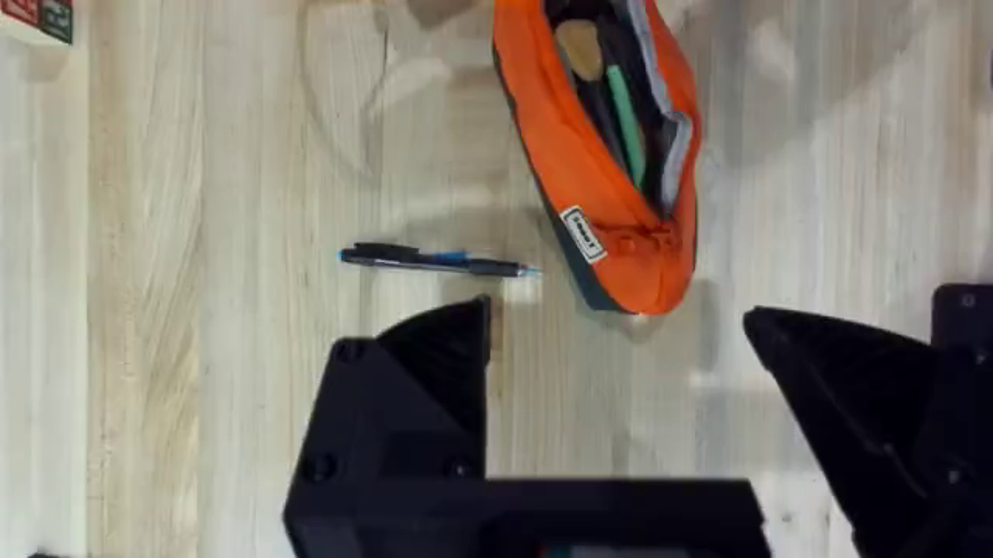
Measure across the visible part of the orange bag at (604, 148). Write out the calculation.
Physical size ≈ 10.4 cm
Opposite edges: (534, 172), (699, 116)
Size in pixels = √((699 − 534)² + (172 − 116)²) = 174 px
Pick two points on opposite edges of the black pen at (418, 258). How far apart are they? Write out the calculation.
Physical size ≈ 13.7 cm
Opposite edges: (340, 252), (532, 267)
Size in pixels = √((532 − 340)² + (267 − 252)²) = 193 px
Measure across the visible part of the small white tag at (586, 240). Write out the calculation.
Physical size ≈ 3.6 cm
Opposite edges: (568, 209), (598, 259)
Size in pixels = √((598 − 568)² + (259 − 209)²) = 58 px
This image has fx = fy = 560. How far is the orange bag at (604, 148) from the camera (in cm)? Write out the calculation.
Distance from the camera = focal length × physical size ÷ size in pixels = 560 × 10.4 ÷ 174 = 33.5 cm
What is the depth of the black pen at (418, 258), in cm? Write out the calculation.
Distance from the camera = focal length × physical size ÷ size in pixels = 560 × 13.7 ÷ 193 = 39.8 cm
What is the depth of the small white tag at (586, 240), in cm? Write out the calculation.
Distance from the camera = focal length × physical size ÷ size in pixels = 560 × 3.6 ÷ 58 = 34.8 cm
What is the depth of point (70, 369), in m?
0.43
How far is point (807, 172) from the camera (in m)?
0.38
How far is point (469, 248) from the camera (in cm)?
40.5
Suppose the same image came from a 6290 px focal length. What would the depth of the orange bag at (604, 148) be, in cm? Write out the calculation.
Distance from the camera = focal length × physical size ÷ size in pixels = 6290 × 10.4 ÷ 174 = 376.0 cm
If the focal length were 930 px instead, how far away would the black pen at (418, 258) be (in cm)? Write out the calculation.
Distance from the camera = focal length × physical size ÷ size in pixels = 930 × 13.7 ÷ 193 = 66.0 cm
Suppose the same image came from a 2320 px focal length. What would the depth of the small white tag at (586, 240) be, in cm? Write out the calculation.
Distance from the camera = focal length × physical size ÷ size in pixels = 2320 × 3.6 ÷ 58 = 144.0 cm
